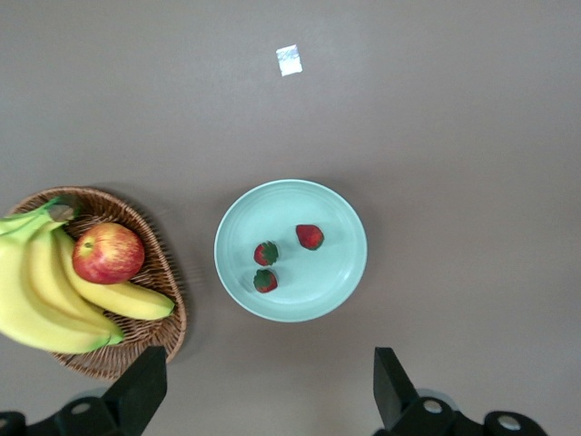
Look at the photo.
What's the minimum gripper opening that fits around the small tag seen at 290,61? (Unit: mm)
27mm

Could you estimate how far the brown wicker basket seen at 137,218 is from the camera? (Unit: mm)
425mm

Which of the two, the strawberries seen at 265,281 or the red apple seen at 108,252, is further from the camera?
the strawberries

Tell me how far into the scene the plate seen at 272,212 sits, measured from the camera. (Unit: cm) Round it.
46cm

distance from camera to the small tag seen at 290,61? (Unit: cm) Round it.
41cm

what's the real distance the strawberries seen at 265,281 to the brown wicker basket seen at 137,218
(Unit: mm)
177mm

